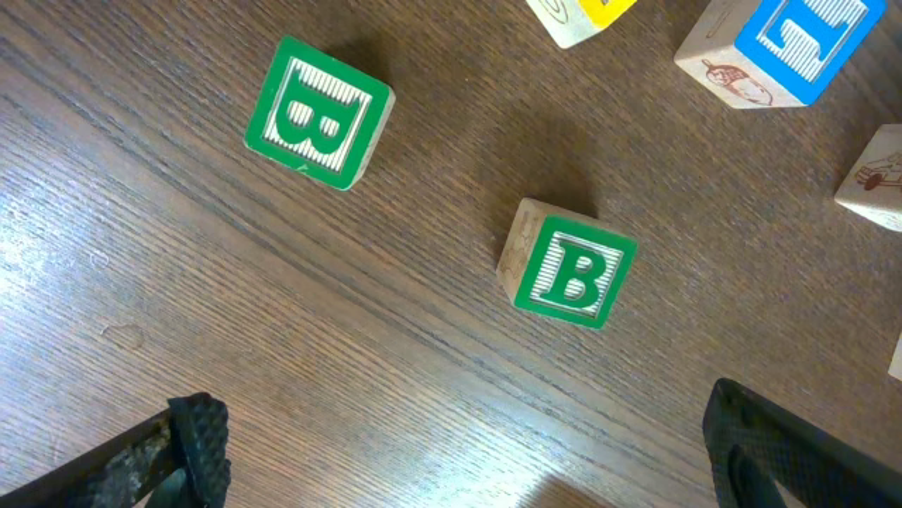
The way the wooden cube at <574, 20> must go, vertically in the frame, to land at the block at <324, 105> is down.
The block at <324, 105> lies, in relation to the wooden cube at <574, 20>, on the left side of it in the image.
